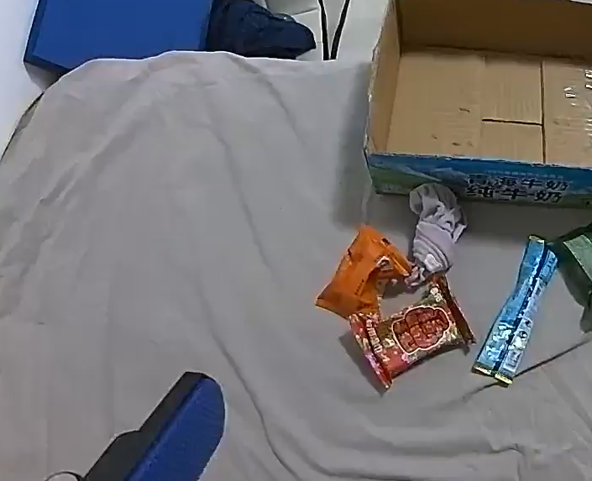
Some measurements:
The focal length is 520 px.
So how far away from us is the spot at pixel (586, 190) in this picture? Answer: 49.0 cm
